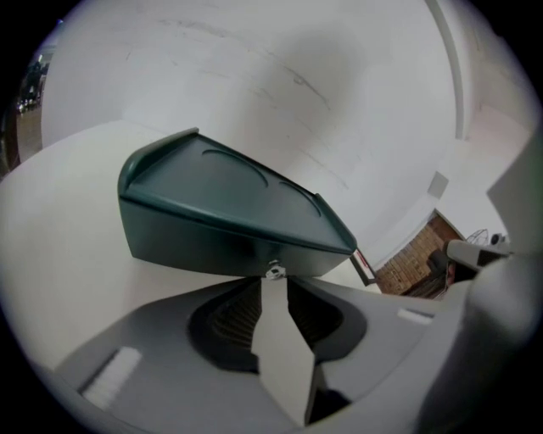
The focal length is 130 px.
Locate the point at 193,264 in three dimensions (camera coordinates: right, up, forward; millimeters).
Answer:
(-70, -42, 96)

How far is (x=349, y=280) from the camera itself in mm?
235

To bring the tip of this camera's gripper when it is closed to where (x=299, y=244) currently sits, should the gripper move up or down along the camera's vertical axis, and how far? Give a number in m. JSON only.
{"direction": "up", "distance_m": 0.029}

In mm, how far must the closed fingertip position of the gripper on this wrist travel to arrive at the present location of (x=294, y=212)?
69

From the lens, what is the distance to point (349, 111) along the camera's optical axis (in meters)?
0.289

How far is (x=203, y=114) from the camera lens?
235 mm

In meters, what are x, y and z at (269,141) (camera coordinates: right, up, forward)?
(-0.011, 0.203, 0.319)

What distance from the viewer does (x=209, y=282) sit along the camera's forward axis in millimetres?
106

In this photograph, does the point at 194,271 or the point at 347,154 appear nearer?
the point at 194,271

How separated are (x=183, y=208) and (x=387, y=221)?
1224 mm

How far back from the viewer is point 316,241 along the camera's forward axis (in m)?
0.122

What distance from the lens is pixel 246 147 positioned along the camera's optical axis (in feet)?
1.033

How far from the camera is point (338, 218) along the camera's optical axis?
0.199 metres

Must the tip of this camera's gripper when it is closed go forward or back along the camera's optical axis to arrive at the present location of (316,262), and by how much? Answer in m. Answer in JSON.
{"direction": "forward", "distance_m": 0.036}

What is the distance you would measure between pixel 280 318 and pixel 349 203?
60.0cm

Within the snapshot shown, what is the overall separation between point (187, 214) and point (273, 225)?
6.1 cm

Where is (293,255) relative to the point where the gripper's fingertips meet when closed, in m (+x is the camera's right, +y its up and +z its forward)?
(0.013, 0.013, 0.017)

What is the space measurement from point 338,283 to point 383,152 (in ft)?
1.830

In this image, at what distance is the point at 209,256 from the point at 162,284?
0.052 meters

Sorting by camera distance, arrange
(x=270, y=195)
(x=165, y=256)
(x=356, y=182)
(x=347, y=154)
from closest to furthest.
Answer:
(x=165, y=256), (x=270, y=195), (x=347, y=154), (x=356, y=182)

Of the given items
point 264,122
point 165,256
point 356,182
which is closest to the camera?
point 165,256

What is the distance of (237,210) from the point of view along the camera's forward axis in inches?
3.40

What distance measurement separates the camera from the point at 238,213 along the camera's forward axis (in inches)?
3.37

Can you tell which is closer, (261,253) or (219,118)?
(261,253)

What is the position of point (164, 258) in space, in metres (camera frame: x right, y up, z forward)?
(-0.090, -0.034, 0.083)

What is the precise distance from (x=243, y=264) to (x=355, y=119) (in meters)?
0.496

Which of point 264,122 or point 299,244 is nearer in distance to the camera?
point 299,244
